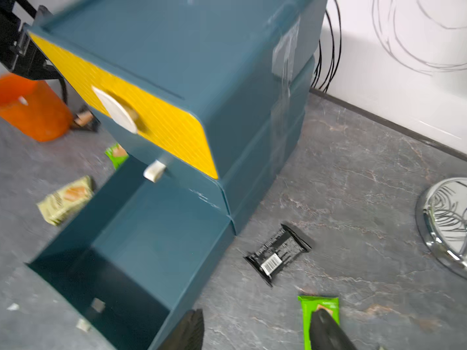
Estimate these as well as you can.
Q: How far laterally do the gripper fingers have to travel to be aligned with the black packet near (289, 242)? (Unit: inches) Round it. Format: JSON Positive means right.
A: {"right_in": 2}
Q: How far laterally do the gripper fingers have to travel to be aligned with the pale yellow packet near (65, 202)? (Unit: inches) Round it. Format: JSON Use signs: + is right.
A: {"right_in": -12}
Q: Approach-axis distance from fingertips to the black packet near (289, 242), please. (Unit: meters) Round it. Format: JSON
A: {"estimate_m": 0.18}
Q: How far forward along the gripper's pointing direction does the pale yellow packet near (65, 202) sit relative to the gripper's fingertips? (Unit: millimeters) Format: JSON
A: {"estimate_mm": 244}
